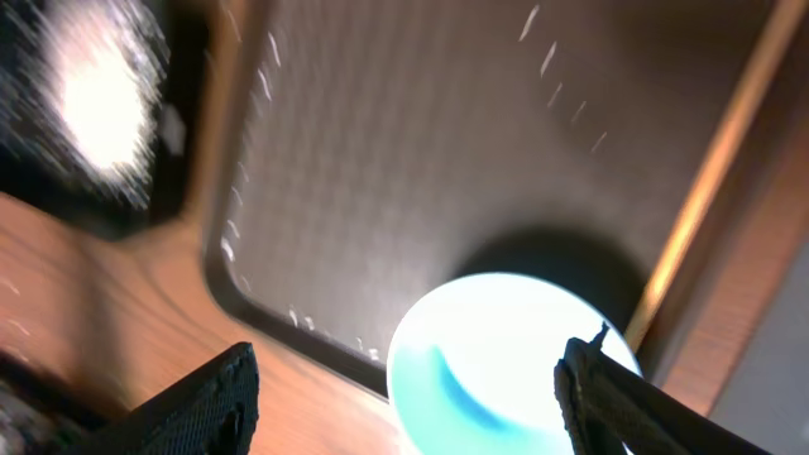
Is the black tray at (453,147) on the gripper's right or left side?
Right
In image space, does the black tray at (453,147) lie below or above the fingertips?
Above
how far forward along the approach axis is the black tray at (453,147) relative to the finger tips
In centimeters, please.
16.5 cm
